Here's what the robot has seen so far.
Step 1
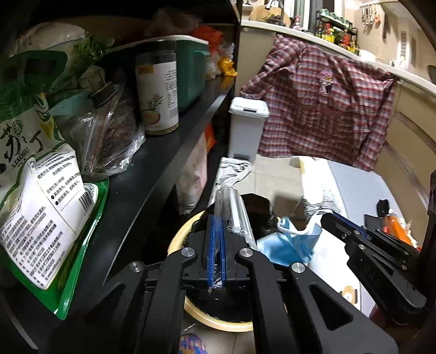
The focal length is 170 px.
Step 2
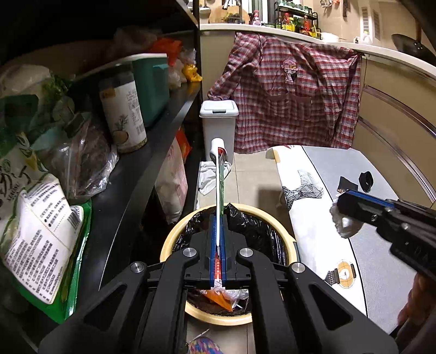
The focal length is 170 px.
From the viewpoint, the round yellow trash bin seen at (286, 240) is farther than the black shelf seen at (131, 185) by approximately 4.9 inches.
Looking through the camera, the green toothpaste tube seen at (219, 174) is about 5.6 inches away.
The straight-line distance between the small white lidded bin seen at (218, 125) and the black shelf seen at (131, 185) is 26.9 inches.
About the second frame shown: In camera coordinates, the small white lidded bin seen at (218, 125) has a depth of 32.2 inches.
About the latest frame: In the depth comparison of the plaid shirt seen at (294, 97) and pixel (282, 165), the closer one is pixel (282, 165).
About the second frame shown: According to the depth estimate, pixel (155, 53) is 16.0 inches from the camera.
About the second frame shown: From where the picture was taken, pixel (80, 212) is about 5.2 inches away.
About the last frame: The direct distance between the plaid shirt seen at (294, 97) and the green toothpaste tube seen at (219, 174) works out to 37.3 inches.
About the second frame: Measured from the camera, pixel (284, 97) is 34.4 inches away.
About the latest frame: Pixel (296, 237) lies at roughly 13.1 inches from the camera.
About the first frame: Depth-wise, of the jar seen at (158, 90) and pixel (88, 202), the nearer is pixel (88, 202).
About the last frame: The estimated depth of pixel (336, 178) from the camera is 17.3 inches.
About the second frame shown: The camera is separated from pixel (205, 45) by 29.0 inches.
